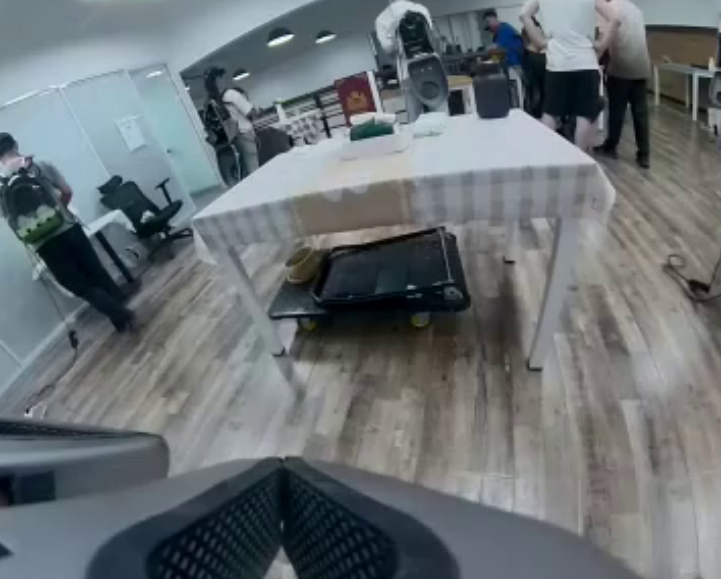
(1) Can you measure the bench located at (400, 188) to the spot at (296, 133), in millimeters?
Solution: The bench located at (400, 188) and the spot at (296, 133) sit about 3373 millimeters from each other.
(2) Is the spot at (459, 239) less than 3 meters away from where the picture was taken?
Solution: Yes
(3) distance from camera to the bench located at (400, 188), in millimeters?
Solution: The bench located at (400, 188) appears at a camera distance of 802 millimeters.
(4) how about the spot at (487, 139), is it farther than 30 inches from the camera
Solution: Yes
